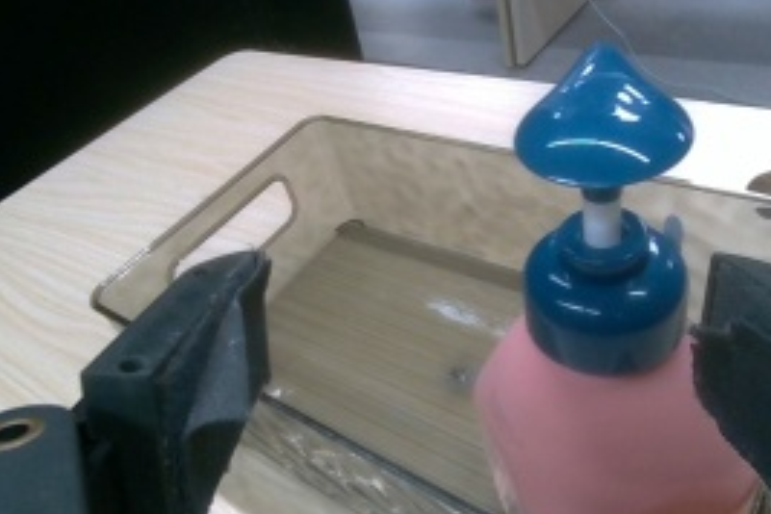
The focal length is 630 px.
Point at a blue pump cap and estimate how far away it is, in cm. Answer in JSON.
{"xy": [604, 134], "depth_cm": 11.7}
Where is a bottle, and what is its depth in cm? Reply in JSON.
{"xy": [625, 483], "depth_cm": 14.4}
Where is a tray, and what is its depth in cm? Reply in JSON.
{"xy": [399, 218], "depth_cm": 37.2}
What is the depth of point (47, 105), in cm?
108.8
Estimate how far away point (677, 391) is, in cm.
14.1
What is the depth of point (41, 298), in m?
0.41
